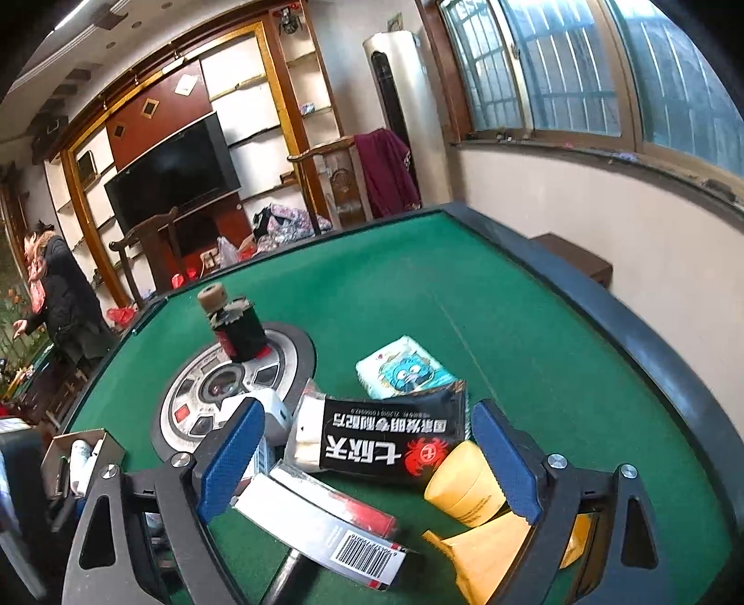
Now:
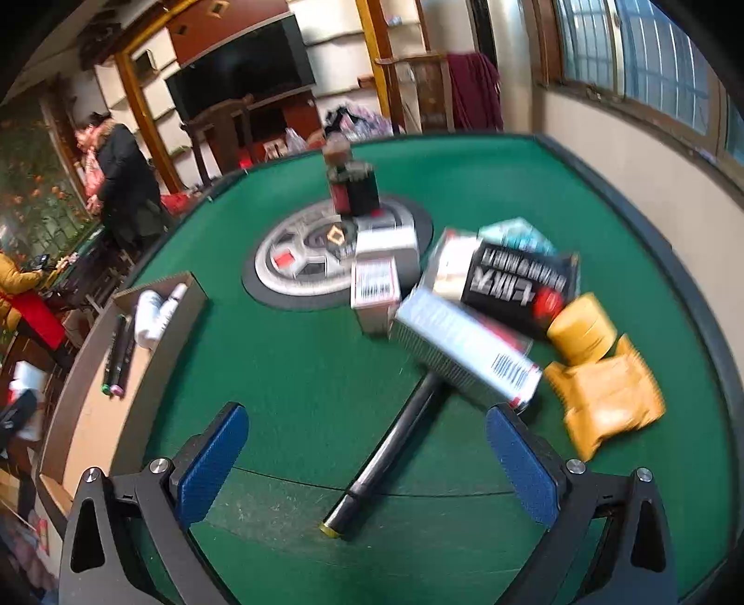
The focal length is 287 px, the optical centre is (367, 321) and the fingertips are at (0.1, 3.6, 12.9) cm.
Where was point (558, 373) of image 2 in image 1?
[438, 541]
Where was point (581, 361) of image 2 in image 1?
[469, 522]
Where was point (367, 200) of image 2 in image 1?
[254, 339]
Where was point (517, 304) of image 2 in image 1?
[383, 464]
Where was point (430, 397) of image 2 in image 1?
[288, 581]
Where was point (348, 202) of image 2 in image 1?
[232, 347]
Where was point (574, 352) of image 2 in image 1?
[456, 516]
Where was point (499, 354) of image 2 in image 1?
[349, 539]
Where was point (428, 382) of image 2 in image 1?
[291, 560]
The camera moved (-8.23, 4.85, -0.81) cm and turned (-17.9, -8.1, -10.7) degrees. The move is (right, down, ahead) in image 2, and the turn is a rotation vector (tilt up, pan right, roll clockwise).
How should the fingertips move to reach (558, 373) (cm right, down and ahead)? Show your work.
Match in image 1: (438, 541)
Lens distortion: too large to triangulate
Depth by eye ~ 14.8 cm
Right of the camera ~ 12.0 cm
Down from the camera ~ 3.3 cm
From the fingertips = (right, down, depth) - fingertips = (12.0, 3.3, 14.8) - (0.1, 3.6, 12.9) = (11.9, -0.3, 1.9) cm
Would the fingertips close on that exact spot? no
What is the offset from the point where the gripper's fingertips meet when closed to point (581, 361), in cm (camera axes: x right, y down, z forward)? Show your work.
Match in image 1: (469, 522)
Lens distortion: too large to triangulate
Depth by eye ~ 14.1 cm
Right of the camera ~ 13.4 cm
Down from the camera ~ 2.5 cm
From the fingertips = (right, down, depth) - fingertips = (13.4, 2.5, 14.1) - (0.1, 3.6, 12.9) = (13.3, -1.1, 1.2) cm
Would the fingertips close on that exact spot? no
